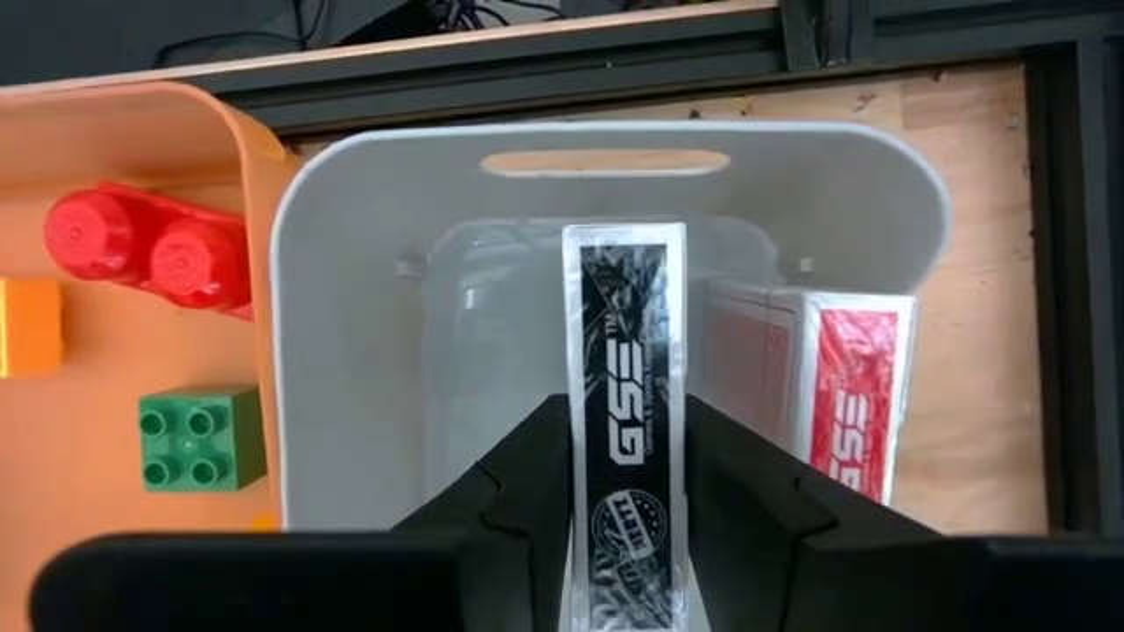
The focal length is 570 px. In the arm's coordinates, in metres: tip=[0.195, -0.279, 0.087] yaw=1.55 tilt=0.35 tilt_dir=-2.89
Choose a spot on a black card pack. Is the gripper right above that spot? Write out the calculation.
Black card pack: at (627, 422)
Where the gripper would land: (619, 414)
Offset right in the picture ≈ 0.002 m
Offset up in the picture ≈ 0.003 m
Picture right, in the arm's axes = (cos(yaw), sin(yaw)) = (cos(1.55), sin(1.55)) = (0.021, 1.000)
Picture up, in the arm's axes = (-sin(yaw), cos(yaw)) = (-1.000, 0.021)
Move = offset right × picture right + offset up × picture up = 0.002 × (0.021, 1.000) + 0.003 × (-1.000, 0.021) = (-0.003, 0.002) m
Target = tip + move = (0.195, -0.279) + (-0.003, 0.002) = (0.192, -0.277) m
Distance to move = √((-0.003)² + 0.002²) = 0.004 m
Lined up (within 0.02 m)? 0.004 < 0.02, so yes
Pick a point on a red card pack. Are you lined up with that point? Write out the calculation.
Red card pack: at (842, 413)
Where the gripper would land: (619, 414)
Offset right in the picture ≈ 0.041 m
Offset up in the picture ≈ 0.002 m
Picture right, in the arm's axes = (cos(yaw), sin(yaw)) = (cos(1.55), sin(1.55)) = (0.021, 1.000)
Picture up, in the arm's axes = (-sin(yaw), cos(yaw)) = (-1.000, 0.021)
Move = offset right × picture right + offset up × picture up = 0.041 × (0.021, 1.000) + 0.002 × (-1.000, 0.021) = (-0.001, 0.041) m
Target = tip + move = (0.195, -0.279) + (-0.001, 0.041) = (0.194, -0.238) m
Distance to move = √((-0.001)² + 0.041²) = 0.041 m
Lined up (within 0.02 m)? 0.041 ≥ 0.02, so no
